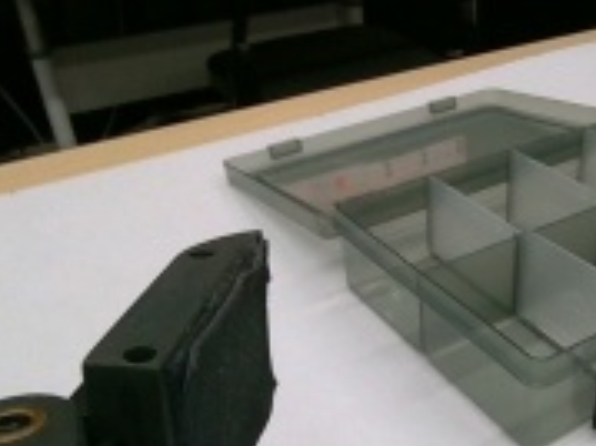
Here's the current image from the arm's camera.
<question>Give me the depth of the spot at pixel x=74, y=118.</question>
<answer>1.788 m</answer>
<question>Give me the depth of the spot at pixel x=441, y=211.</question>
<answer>0.321 m</answer>
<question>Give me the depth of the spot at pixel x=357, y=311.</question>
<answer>0.310 m</answer>
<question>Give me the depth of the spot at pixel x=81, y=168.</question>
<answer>0.481 m</answer>
